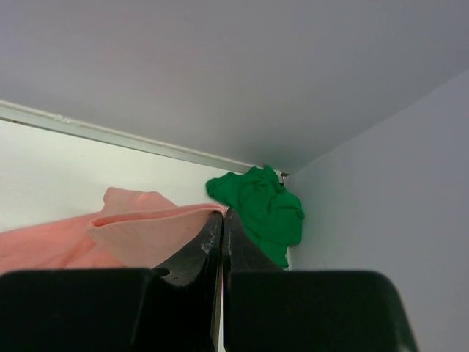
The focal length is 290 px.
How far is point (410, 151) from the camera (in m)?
0.51
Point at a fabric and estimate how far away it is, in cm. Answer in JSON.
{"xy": [271, 212], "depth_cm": 64.1}
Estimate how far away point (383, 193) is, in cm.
54.5
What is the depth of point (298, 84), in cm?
48.8
